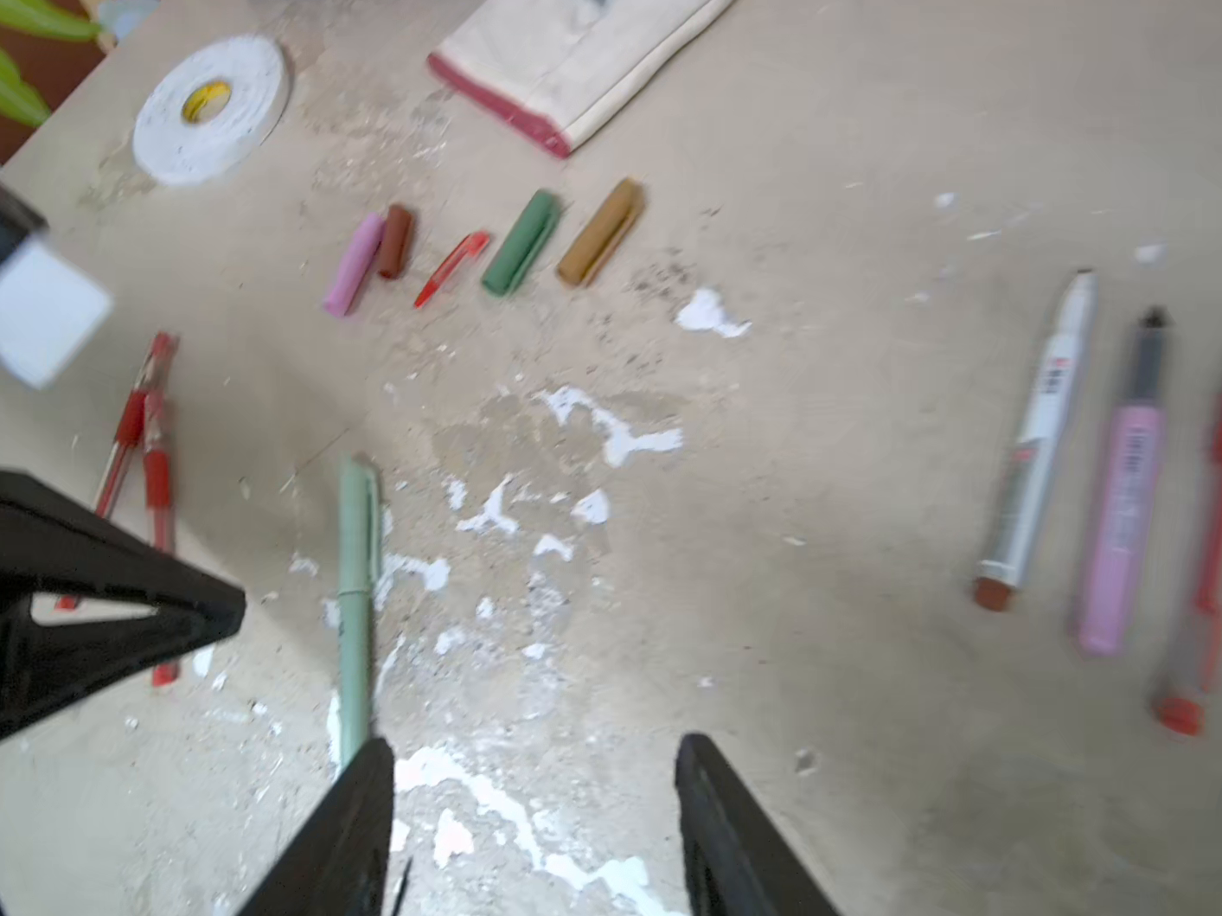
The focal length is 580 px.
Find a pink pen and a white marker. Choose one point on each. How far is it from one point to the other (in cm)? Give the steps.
Pink pen: at (1126, 496), depth ≈ 18.9 cm
White marker: at (1039, 436), depth ≈ 20.3 cm
Difference across the image ≈ 2.5 cm
Depth difference = 20.3 - 18.9 = 1.4 cm
Straight-line distance = sqrt(difference across the image^2 + depth difference^2) = sqrt(2.5^2 + 1.4^2) = 2.9 cm
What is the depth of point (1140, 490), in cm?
18.9
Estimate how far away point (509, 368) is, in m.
0.279
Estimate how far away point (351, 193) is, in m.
0.352
